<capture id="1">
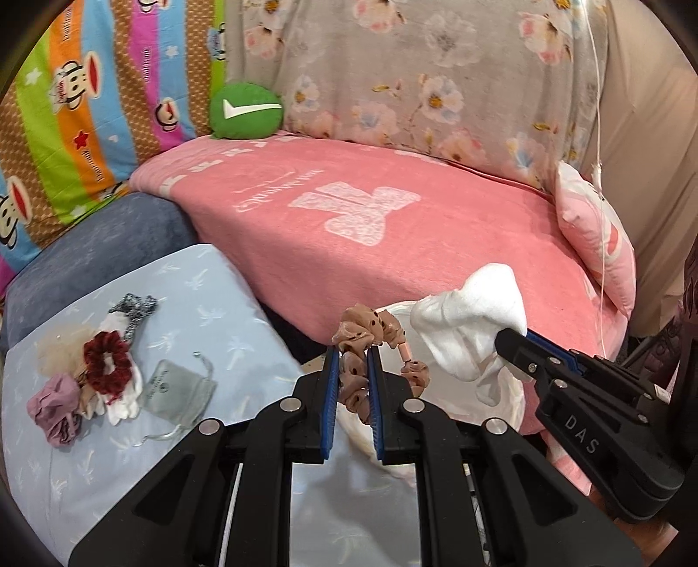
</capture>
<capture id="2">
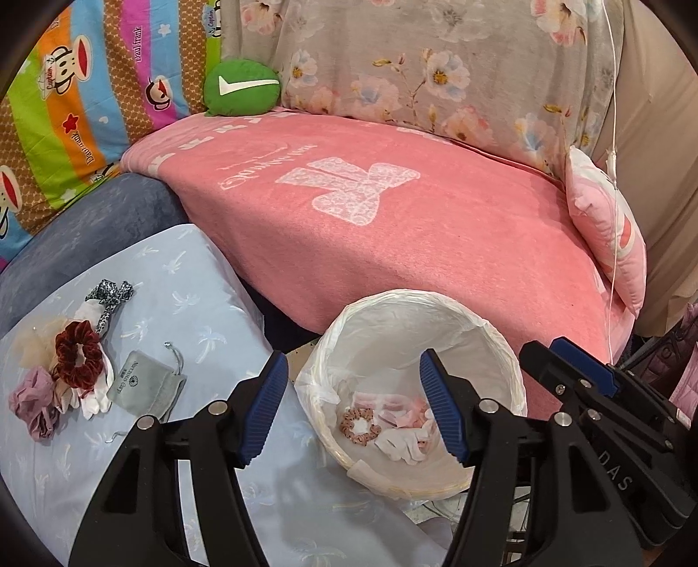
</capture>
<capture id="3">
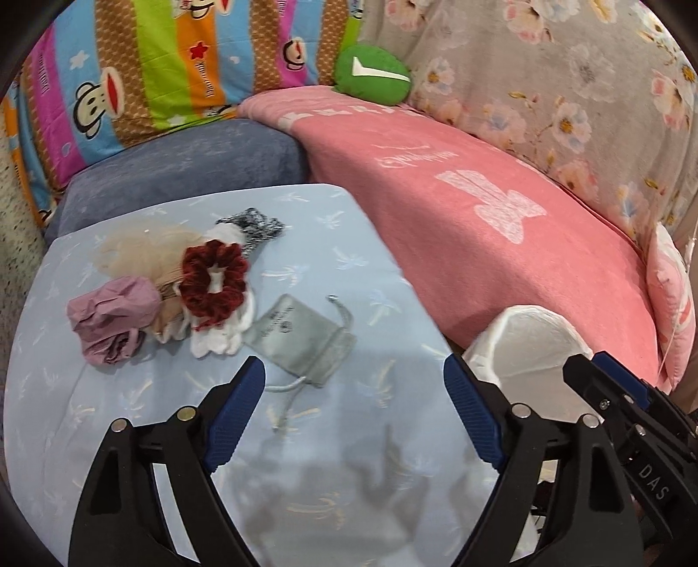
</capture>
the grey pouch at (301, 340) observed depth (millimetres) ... 261
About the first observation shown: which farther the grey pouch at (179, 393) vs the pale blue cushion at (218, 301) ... pale blue cushion
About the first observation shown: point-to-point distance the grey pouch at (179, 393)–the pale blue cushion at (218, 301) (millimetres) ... 162
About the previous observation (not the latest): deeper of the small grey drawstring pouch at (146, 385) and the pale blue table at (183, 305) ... pale blue table
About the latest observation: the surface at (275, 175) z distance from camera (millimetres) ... 672
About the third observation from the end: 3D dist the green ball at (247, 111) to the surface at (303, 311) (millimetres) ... 987
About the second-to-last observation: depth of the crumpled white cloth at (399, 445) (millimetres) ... 406
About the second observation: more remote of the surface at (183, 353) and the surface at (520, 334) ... surface at (520, 334)
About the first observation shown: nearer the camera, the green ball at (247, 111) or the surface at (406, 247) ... surface at (406, 247)
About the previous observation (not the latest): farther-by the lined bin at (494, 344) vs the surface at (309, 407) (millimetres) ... 74
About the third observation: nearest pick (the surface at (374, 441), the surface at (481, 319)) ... surface at (374, 441)
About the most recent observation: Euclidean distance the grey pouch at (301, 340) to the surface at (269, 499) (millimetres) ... 157
